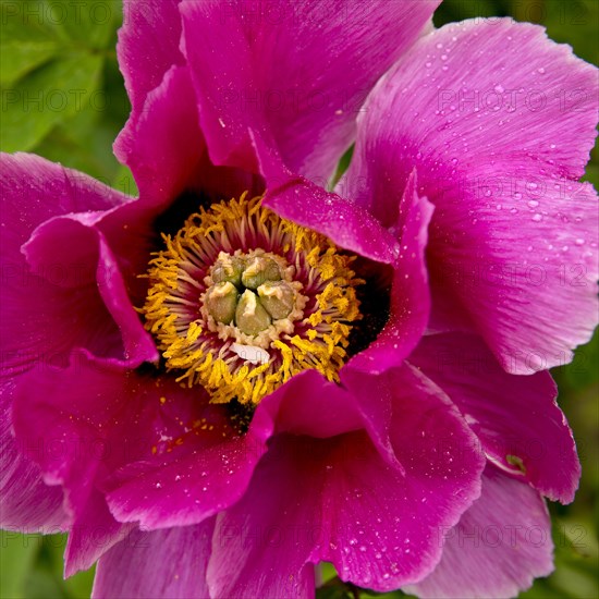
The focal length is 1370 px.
[request] Please work out how wide the ring of stamens is. Use millimeters. Return JSON.
[reply] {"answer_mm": 49}
[request] camera to the ring of stamens distance pls
Use millimeters. Return JSON.
[reply] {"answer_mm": 329}
